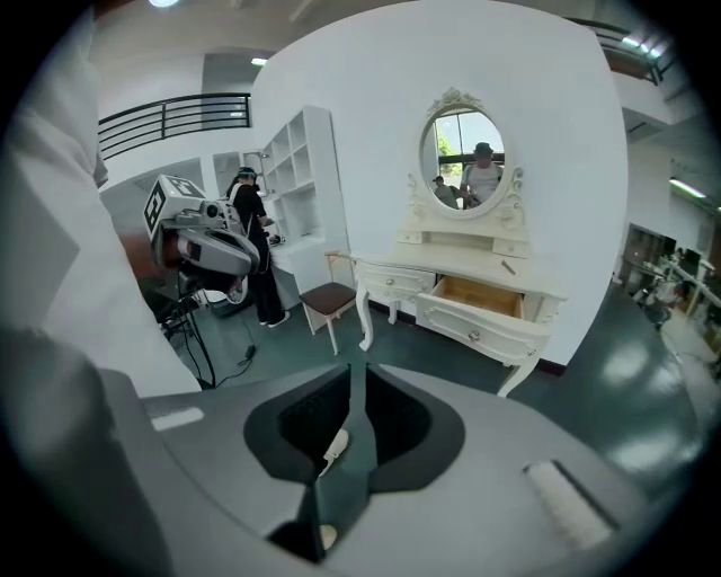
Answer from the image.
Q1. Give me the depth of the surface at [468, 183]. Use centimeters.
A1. 76.7 centimeters

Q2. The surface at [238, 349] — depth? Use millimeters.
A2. 1315 millimeters

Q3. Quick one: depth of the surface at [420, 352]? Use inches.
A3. 47.1 inches

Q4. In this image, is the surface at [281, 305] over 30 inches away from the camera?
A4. yes

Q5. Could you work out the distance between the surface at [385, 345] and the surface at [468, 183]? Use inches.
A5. 48.6 inches

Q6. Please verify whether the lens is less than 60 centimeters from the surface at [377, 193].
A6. no

